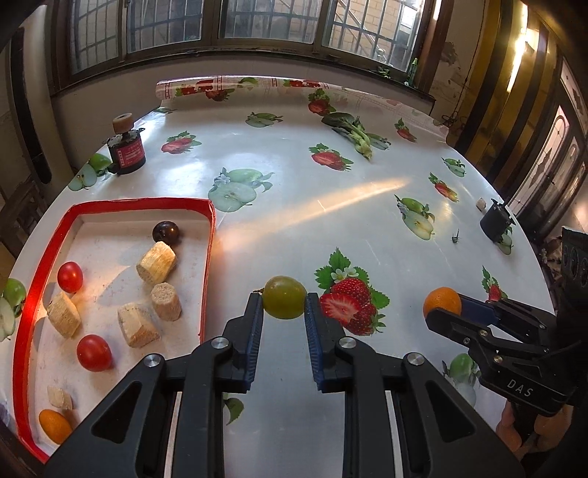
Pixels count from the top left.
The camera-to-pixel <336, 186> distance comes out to 12.4in.
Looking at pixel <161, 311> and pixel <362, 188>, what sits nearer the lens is pixel <161, 311>.
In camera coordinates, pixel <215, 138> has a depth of 14.7in.
